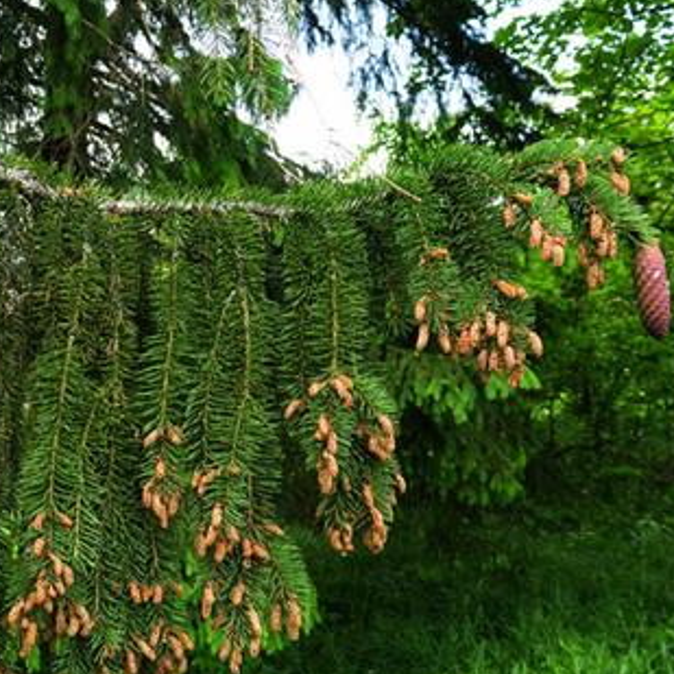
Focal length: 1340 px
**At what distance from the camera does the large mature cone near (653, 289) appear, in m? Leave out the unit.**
1.19

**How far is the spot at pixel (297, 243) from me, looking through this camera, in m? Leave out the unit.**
1.28

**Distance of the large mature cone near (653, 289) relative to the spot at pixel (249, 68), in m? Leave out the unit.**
0.43

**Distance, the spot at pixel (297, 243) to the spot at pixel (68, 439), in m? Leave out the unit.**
0.29

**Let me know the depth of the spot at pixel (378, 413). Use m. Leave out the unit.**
1.20

